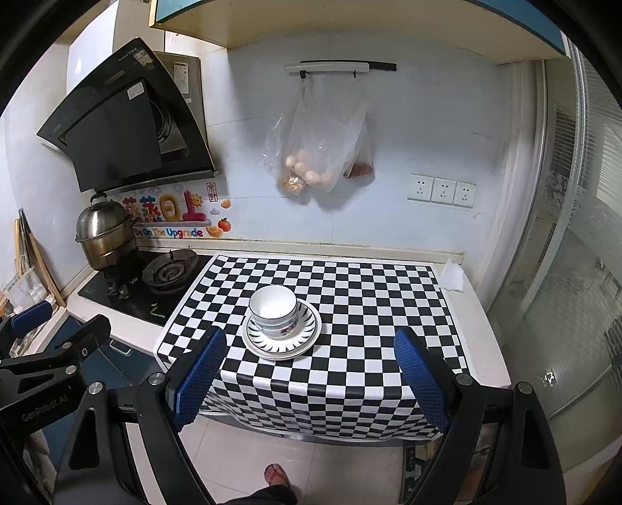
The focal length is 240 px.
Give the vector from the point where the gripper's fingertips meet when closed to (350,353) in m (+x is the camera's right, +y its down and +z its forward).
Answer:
(0.100, 0.181, 0.420)

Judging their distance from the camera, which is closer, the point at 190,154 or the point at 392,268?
the point at 190,154

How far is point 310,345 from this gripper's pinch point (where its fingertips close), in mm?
423

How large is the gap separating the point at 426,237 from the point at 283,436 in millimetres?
1119

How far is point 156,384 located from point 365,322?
61.2cm

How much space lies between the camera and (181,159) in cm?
67.9

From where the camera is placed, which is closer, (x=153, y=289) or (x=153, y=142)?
(x=153, y=142)

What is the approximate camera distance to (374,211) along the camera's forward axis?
793mm

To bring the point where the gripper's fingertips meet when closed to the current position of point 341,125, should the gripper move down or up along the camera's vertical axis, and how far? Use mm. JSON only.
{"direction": "up", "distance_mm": 418}

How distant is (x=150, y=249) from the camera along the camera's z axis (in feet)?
3.345

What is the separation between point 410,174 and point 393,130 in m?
0.153

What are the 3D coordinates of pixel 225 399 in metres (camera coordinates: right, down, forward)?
(-0.234, 0.380, 0.565)

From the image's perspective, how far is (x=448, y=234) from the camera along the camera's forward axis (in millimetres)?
781

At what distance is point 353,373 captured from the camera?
501 mm

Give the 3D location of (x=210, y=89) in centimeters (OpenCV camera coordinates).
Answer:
(-33.6, -59.6, 60.7)

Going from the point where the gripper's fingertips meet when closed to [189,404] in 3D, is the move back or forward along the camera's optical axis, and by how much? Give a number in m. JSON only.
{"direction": "back", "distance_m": 0.059}

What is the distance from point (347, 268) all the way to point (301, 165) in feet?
1.275

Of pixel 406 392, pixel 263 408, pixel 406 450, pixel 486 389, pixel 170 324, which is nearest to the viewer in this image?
pixel 486 389

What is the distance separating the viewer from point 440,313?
63.0cm

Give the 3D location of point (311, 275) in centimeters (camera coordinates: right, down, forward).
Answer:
(0.7, 3.8, 81.7)

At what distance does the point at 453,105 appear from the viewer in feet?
1.701

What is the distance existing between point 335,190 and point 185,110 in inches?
21.65

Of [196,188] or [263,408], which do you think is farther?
[196,188]

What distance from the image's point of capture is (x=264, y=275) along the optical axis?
2.694 feet

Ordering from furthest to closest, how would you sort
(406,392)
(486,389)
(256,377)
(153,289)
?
(153,289) > (256,377) > (406,392) > (486,389)

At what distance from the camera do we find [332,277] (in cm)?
79.9

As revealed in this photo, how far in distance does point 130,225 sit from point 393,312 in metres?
1.050
